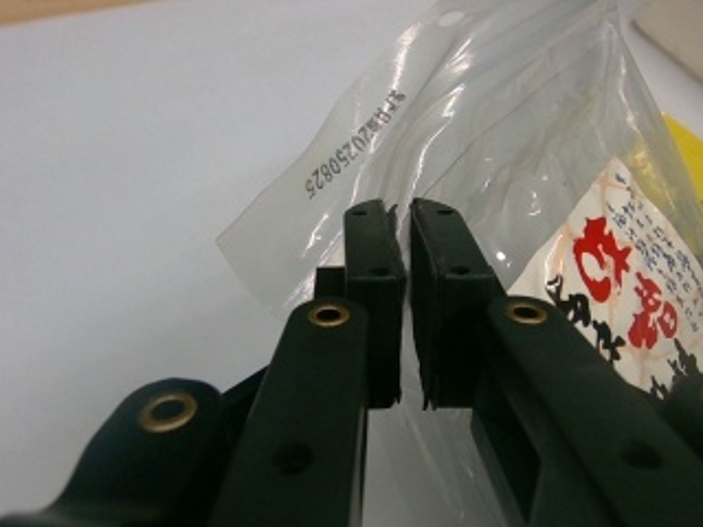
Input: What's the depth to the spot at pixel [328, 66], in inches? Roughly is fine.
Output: roughly 12in
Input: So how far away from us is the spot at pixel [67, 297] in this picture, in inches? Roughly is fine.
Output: roughly 8in
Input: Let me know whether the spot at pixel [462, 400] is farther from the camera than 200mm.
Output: no
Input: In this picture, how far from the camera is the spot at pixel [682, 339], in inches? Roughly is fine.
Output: roughly 6in
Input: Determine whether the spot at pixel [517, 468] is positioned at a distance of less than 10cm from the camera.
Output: yes
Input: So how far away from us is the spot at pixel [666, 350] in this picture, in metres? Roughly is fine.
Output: roughly 0.15m
